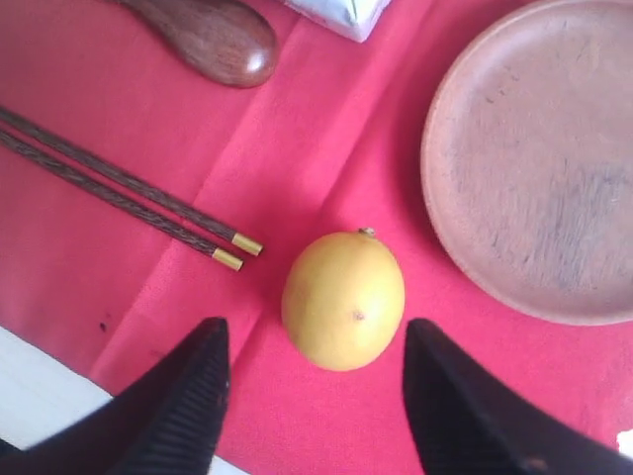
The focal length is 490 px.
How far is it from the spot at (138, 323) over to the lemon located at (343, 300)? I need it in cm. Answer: Roughly 11.9 cm in a straight line.
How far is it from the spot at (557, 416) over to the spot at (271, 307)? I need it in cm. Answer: Roughly 15.1 cm in a straight line.
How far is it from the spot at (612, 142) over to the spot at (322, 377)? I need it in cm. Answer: Roughly 17.8 cm in a straight line.
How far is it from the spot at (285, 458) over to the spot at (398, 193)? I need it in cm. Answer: Roughly 14.6 cm in a straight line.
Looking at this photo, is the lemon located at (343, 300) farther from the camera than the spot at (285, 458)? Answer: No
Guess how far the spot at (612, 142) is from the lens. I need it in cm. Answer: I'd estimate 22.9 cm.
